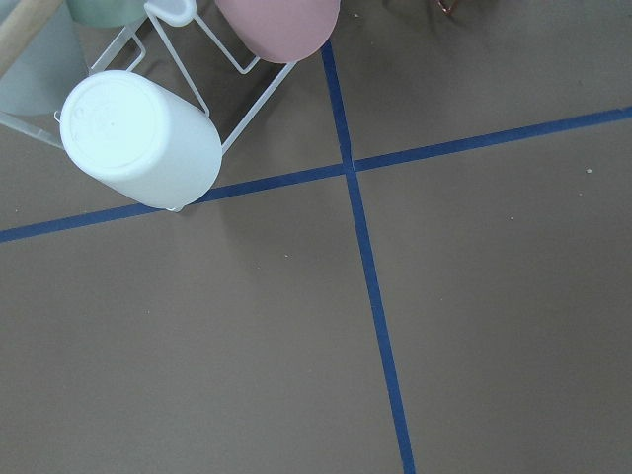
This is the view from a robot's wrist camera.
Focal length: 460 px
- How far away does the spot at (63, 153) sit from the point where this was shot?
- About 394 mm
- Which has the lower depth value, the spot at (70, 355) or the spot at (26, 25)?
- The spot at (26, 25)
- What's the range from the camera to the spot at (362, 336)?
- About 388 mm
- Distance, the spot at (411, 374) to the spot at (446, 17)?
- About 304 mm
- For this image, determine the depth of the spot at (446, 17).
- About 389 mm
